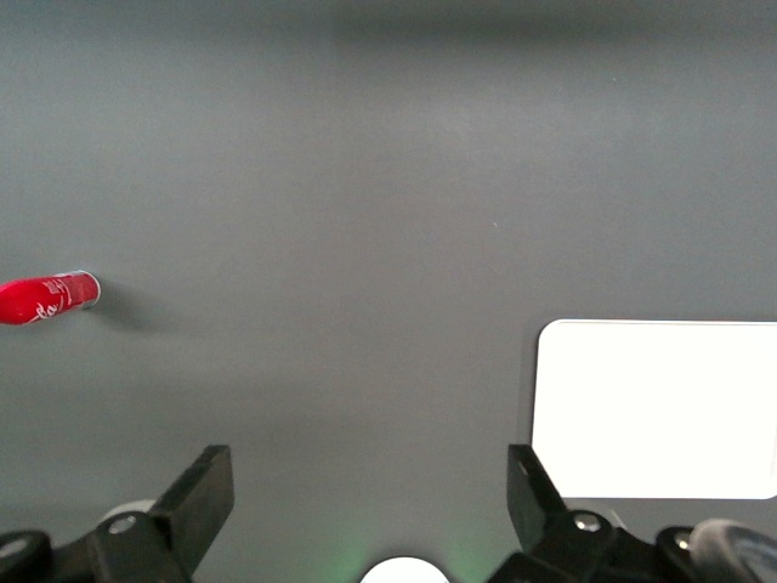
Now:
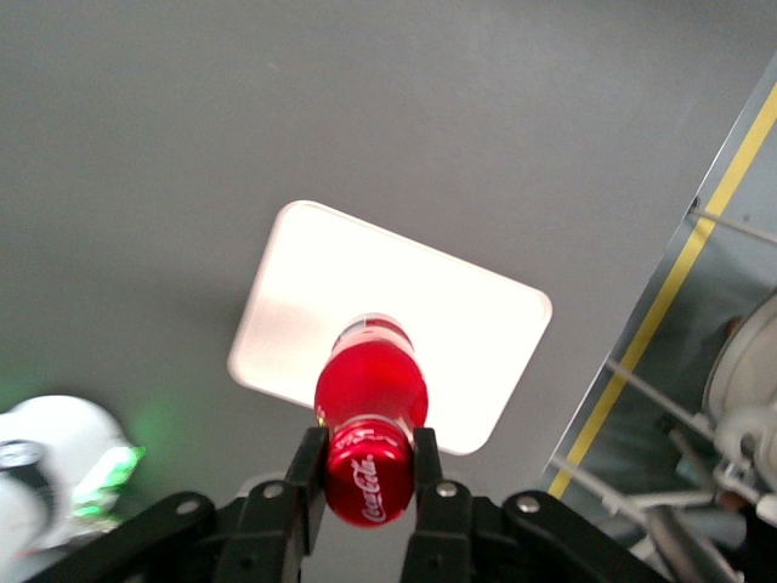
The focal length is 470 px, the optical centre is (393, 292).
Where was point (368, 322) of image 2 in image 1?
out of view
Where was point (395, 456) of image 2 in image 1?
moved
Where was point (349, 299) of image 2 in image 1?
[619, 384]
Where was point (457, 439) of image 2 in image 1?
[759, 476]
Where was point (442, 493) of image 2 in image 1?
on the gripper
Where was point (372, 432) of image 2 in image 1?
out of view
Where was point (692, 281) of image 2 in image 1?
out of view
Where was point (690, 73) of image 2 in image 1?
out of view
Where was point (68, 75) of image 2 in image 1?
[353, 293]
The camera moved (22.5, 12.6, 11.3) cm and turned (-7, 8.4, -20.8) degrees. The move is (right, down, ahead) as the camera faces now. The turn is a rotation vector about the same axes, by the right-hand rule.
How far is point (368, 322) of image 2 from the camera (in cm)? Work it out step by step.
In image 1: out of view, so can't triangulate
Depth by eye ≈ 27.5 cm
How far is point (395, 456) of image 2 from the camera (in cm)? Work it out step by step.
In image 1: it moved, so can't triangulate
Depth by eye ≈ 14.5 cm
